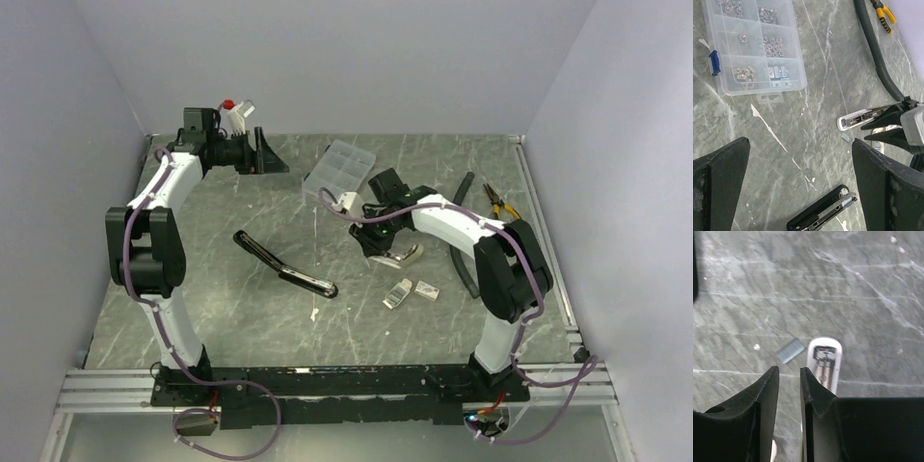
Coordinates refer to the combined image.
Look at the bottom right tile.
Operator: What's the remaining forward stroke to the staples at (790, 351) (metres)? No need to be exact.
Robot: 0.04 metres
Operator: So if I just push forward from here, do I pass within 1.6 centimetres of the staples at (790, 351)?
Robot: nope
